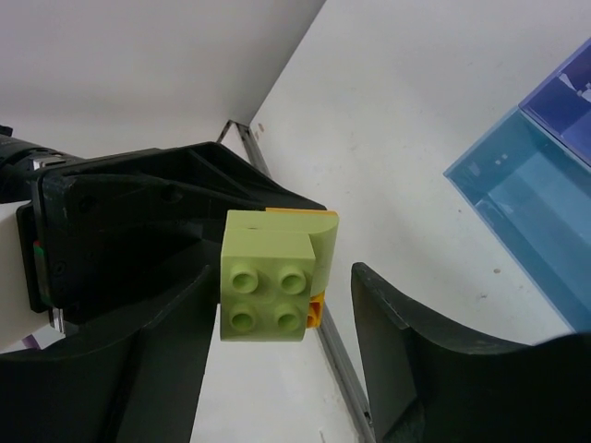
(1) Estimate the extra distance from the camera to pixel (323, 197) compared with the light blue bin at pixel (531, 197). (Unit: metres)
Solution: Subtracting the depth of the light blue bin at pixel (531, 197) from that of pixel (323, 197) gives 0.220 m.
(2) Can you measure the light blue bin at pixel (531, 197) to pixel (149, 145)? (Unit: metres)
Solution: The real-world distance between the light blue bin at pixel (531, 197) and pixel (149, 145) is approximately 0.736 m.
(3) Let me know whether pixel (138, 329) is farther from the camera than 0.04 m. Write 1 for yes and 0 for no.
Solution: 1
(4) At what distance from the camera does pixel (357, 139) appear? (Unit: metres)
Solution: In camera coordinates, pixel (357, 139) has a depth of 0.505 m.
(5) How far is pixel (379, 33) to pixel (138, 329)? (Unit: metres)
Solution: Measured point to point, pixel (379, 33) and pixel (138, 329) are 0.536 m apart.
(6) Which is nearer to us in this shot, pixel (149, 145) or pixel (343, 238)?
Solution: Out of pixel (149, 145) and pixel (343, 238), closest to the camera is pixel (343, 238).
(7) Please estimate how far pixel (343, 238) lies from pixel (389, 326). (Unit: metres)
Solution: Pixel (343, 238) and pixel (389, 326) are 0.411 m apart.
(8) Along the viewing direction, how far away is pixel (379, 33)? (Unit: metres)
Solution: In camera coordinates, pixel (379, 33) has a depth of 0.507 m.
